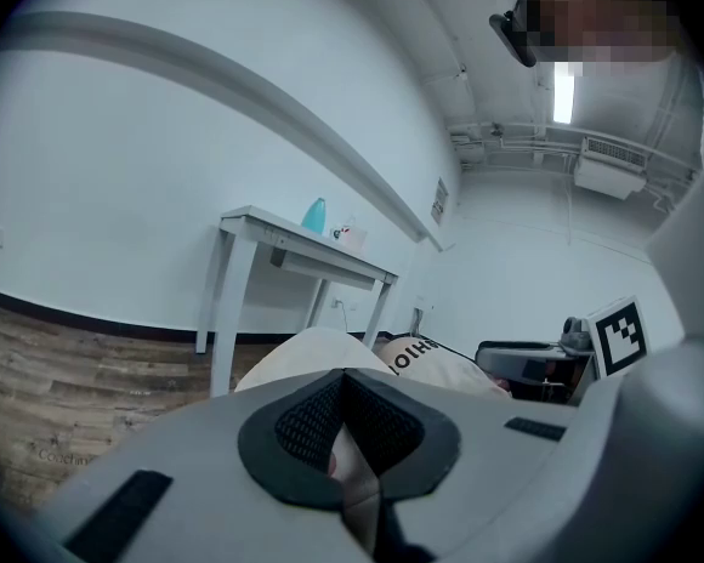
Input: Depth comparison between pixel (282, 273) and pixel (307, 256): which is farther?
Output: Pixel (282, 273)
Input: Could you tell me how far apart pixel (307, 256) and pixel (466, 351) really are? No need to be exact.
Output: 103 in
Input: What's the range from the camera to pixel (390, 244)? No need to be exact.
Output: 73 in
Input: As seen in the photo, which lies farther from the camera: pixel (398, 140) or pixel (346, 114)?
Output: Pixel (398, 140)
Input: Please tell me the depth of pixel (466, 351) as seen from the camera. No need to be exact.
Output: 88 in
